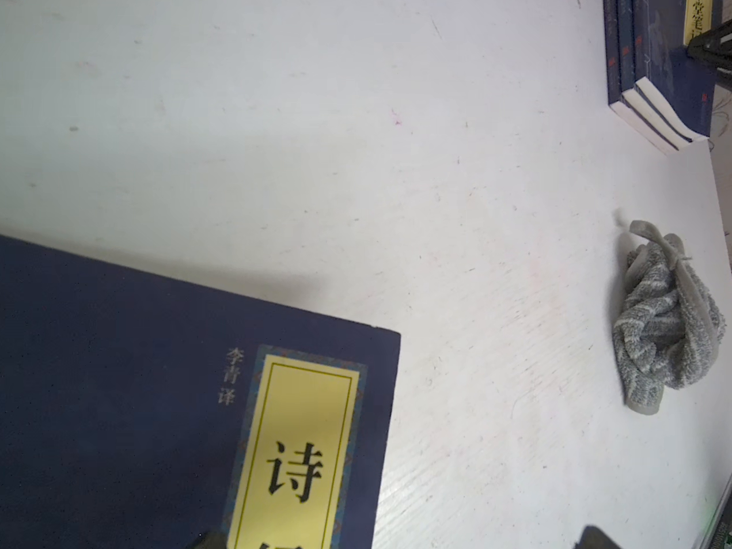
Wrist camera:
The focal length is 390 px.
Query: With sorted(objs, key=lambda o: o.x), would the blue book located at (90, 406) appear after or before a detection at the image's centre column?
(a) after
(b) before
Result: (b) before
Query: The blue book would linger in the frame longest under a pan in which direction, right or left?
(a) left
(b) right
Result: (a) left
